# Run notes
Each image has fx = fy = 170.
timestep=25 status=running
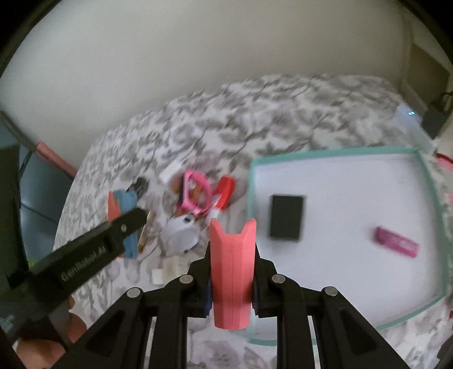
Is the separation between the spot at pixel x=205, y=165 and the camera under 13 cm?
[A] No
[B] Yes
A
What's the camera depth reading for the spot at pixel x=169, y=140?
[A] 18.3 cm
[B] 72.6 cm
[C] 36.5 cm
C
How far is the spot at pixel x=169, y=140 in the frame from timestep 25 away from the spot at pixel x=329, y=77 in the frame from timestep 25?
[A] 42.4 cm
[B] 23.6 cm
A
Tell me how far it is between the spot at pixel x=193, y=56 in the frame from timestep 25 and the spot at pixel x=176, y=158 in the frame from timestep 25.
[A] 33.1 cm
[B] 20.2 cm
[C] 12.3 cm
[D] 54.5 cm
A
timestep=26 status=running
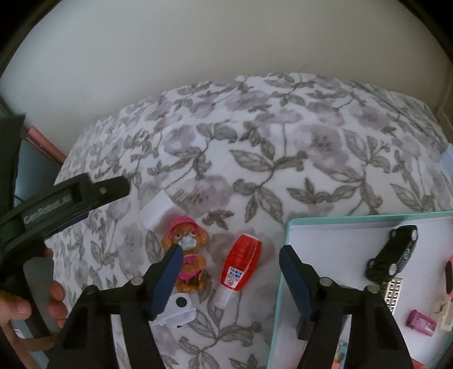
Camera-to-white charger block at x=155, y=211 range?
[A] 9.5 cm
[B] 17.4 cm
B
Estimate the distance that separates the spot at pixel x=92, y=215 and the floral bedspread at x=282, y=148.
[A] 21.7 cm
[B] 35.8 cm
B
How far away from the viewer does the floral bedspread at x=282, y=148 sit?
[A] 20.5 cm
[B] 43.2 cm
A
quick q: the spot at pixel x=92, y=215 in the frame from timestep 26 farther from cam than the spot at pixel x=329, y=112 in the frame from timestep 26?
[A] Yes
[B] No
A
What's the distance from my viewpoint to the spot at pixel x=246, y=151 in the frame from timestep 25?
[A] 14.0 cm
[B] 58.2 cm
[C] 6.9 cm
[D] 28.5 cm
D
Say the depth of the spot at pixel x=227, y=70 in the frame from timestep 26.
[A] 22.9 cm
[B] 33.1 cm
B
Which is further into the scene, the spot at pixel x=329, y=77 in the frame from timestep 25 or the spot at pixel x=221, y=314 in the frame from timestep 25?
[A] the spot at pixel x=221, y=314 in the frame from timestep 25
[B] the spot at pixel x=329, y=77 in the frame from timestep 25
B
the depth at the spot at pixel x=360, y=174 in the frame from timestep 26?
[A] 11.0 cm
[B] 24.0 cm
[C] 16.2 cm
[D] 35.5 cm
C
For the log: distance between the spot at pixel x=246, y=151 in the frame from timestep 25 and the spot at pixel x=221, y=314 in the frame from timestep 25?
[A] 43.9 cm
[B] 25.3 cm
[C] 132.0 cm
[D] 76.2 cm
B
